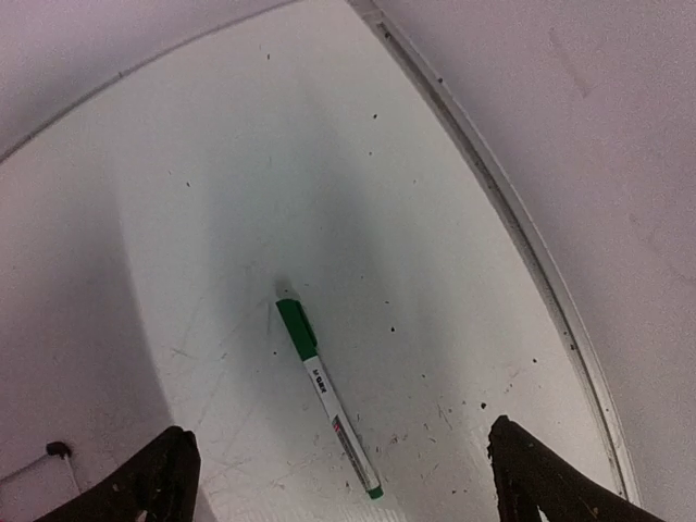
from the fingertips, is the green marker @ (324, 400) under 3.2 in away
nope
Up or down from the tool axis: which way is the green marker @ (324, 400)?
down
